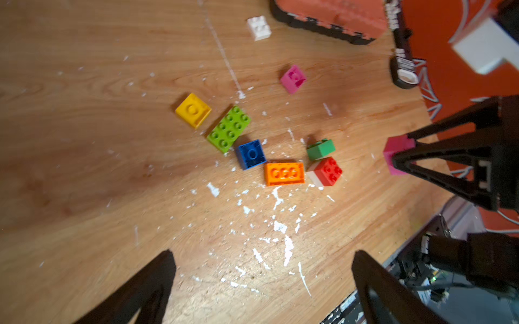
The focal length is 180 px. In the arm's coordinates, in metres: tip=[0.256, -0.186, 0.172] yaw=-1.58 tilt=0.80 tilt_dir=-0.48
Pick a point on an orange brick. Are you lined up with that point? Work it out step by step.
Orange brick: pixel (284, 173)
Where the gripper would land if lowered vertically: (212, 225)
Offset right in the picture ≈ 0.104 m
Offset up in the picture ≈ 0.066 m
Picture right, in the arm's axes = (cos(yaw), sin(yaw)) = (cos(-1.58), sin(-1.58)) = (-0.009, -1.000)
Picture up, in the arm's axes = (-sin(yaw), cos(yaw)) = (1.000, -0.009)
Move = offset right × picture right + offset up × picture up = 0.104 × (-0.009, -1.000) + 0.066 × (1.000, -0.009) = (0.065, -0.105) m
New position = tip + move = (0.256, -0.186) + (0.065, -0.105) = (0.321, -0.291) m
Distance to move = √(0.065² + (-0.105)²) = 0.123 m
Lined up (within 0.02 m)? 0.123 ≥ 0.02, so no
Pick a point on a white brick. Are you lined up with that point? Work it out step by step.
White brick: pixel (259, 27)
Where the gripper would land if lowered vertically: (212, 225)
Offset right in the picture ≈ 0.059 m
Offset up in the picture ≈ 0.298 m
Picture right, in the arm's axes = (cos(yaw), sin(yaw)) = (cos(-1.58), sin(-1.58)) = (-0.009, -1.000)
Picture up, in the arm's axes = (-sin(yaw), cos(yaw)) = (1.000, -0.009)
Move = offset right × picture right + offset up × picture up = 0.059 × (-0.009, -1.000) + 0.298 × (1.000, -0.009) = (0.297, -0.062) m
New position = tip + move = (0.256, -0.186) + (0.297, -0.062) = (0.553, -0.248) m
Distance to move = √(0.297² + (-0.062)²) = 0.303 m
Lined up (within 0.02 m)? 0.303 ≥ 0.02, so no
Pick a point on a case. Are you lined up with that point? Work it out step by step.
Case: pixel (331, 19)
Where the gripper would land if lowered vertically: (212, 225)
Offset right in the picture ≈ 0.194 m
Offset up in the picture ≈ 0.340 m
Picture right, in the arm's axes = (cos(yaw), sin(yaw)) = (cos(-1.58), sin(-1.58)) = (-0.009, -1.000)
Picture up, in the arm's axes = (-sin(yaw), cos(yaw)) = (1.000, -0.009)
Move = offset right × picture right + offset up × picture up = 0.194 × (-0.009, -1.000) + 0.340 × (1.000, -0.009) = (0.338, -0.197) m
New position = tip + move = (0.256, -0.186) + (0.338, -0.197) = (0.594, -0.383) m
Distance to move = √(0.338² + (-0.197)²) = 0.391 m
Lined up (within 0.02 m)? 0.391 ≥ 0.02, so no
